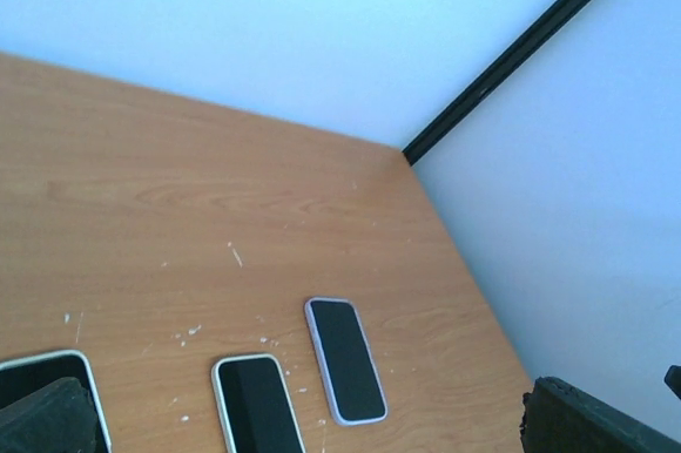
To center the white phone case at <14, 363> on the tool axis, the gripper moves 22.2 cm left and 16.0 cm down.
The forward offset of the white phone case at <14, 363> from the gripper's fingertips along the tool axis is 20.0 cm.
